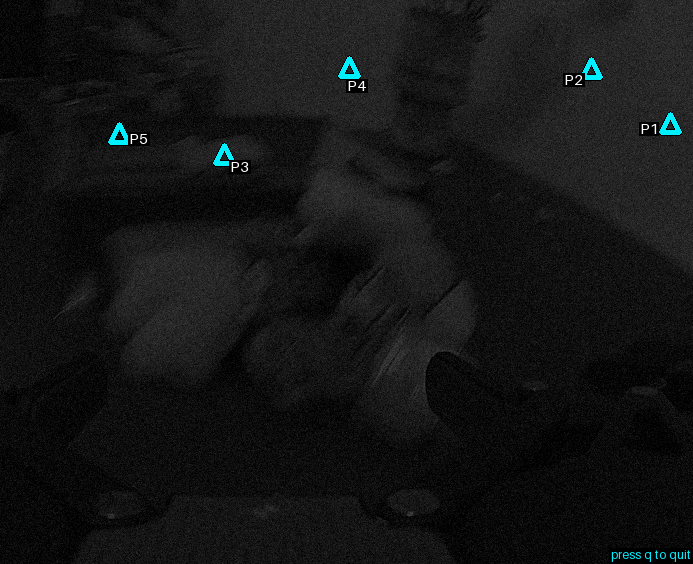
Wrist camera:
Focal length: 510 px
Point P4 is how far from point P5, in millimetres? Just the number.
938
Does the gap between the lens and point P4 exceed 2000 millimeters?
Nope
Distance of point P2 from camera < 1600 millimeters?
Yep
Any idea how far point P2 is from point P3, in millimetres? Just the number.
626
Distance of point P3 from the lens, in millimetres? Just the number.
530
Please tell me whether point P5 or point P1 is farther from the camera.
point P1
